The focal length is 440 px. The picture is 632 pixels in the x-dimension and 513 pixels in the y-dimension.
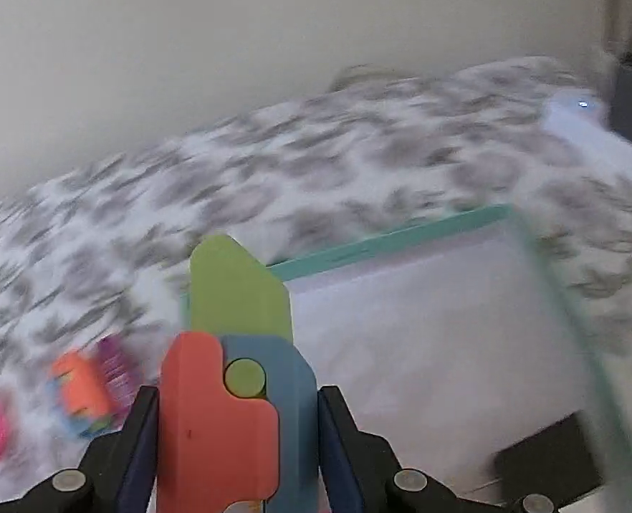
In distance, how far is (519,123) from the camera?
1.266ft

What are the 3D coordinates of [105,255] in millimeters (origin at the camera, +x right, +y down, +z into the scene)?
(-193, -2, 375)

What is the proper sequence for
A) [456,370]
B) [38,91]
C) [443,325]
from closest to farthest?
[456,370] < [443,325] < [38,91]

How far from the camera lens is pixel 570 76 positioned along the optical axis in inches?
16.97

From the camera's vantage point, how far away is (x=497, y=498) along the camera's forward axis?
0.626 feet

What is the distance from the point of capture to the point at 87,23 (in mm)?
399

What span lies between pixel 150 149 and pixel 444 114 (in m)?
0.330

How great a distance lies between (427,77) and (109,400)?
45.5 centimetres

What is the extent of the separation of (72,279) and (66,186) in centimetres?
17.9

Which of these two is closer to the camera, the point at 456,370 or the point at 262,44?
the point at 456,370

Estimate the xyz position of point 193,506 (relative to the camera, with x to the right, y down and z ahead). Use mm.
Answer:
(-26, 58, 87)

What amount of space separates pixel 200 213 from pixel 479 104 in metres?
0.300

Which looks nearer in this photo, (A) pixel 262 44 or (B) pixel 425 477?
(B) pixel 425 477

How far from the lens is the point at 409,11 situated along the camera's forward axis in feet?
1.452

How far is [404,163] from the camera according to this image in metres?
0.373

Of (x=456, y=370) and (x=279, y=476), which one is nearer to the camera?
(x=279, y=476)

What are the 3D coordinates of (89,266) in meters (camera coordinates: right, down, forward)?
(-0.208, 0.007, 0.370)

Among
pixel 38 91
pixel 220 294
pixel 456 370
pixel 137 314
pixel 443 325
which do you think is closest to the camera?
pixel 220 294

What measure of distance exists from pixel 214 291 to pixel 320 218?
0.233 metres

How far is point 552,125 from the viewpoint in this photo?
36.3 cm

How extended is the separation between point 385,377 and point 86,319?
24.4 centimetres

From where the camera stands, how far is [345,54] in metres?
0.470

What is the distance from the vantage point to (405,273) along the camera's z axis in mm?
296
